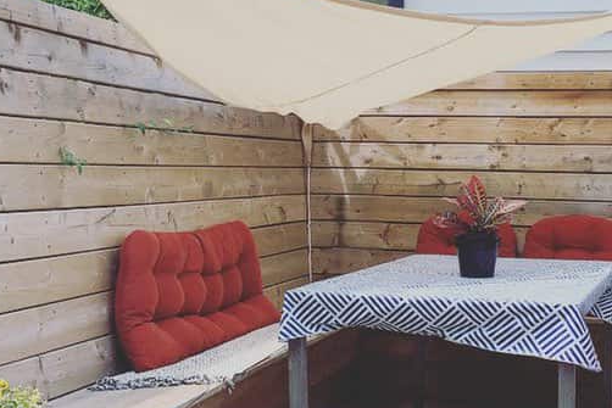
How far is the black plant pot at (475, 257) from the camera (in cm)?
367.8
